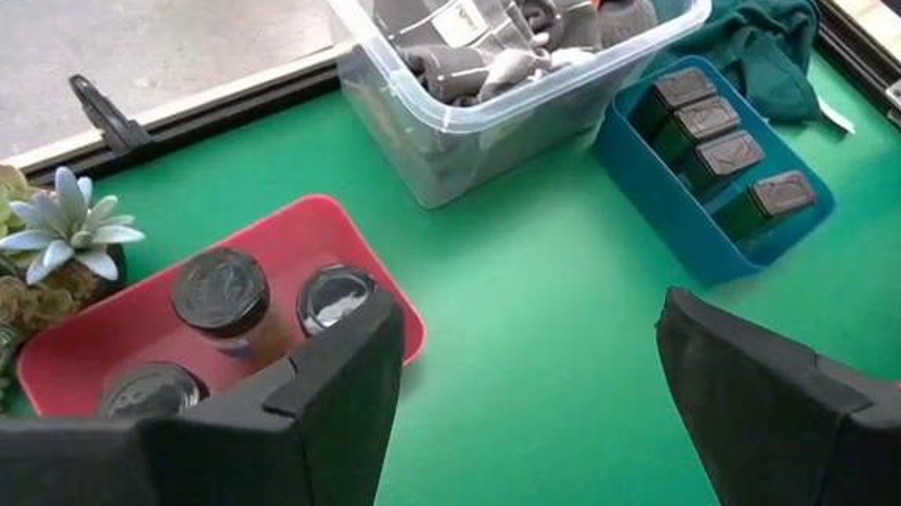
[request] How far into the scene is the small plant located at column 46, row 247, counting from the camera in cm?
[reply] 25.9
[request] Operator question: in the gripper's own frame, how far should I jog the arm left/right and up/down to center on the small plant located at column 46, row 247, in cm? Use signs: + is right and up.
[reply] [-23.6, -4.3]
